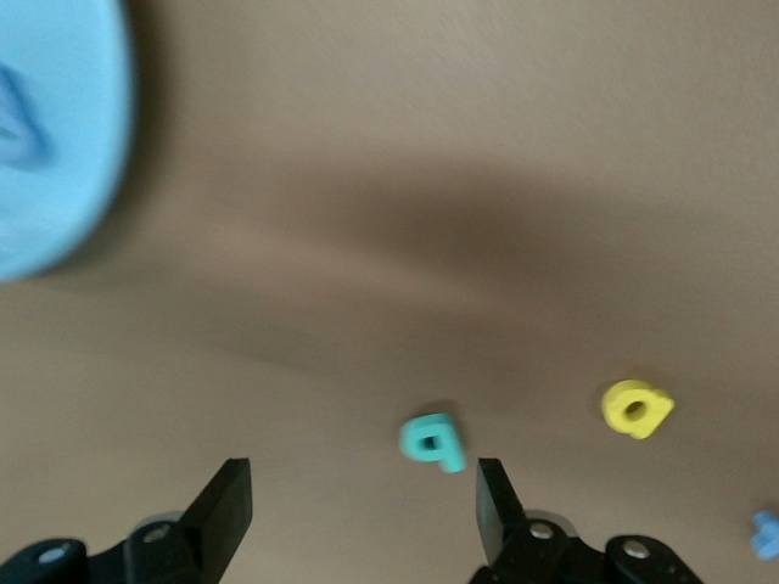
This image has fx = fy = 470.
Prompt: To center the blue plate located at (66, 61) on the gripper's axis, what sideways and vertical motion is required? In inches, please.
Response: Left: 4.5 inches, up: 5.9 inches

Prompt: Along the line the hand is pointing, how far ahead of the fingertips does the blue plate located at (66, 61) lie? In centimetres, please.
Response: ~2.7 centimetres

